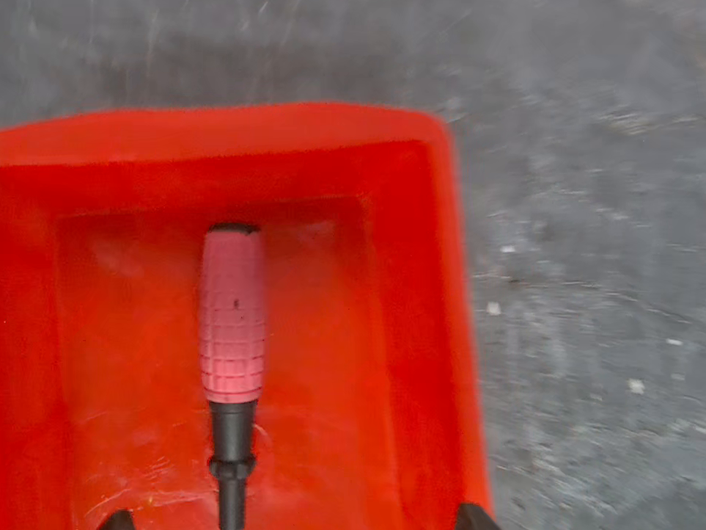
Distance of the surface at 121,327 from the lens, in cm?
~17 centimeters

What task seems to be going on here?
Picking up or placing a hand tool

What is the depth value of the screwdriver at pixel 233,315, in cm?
~16 centimeters

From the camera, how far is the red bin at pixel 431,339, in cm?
~15 centimeters

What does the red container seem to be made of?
It seems to be made of plastic.

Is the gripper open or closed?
Open, fingers wide apart

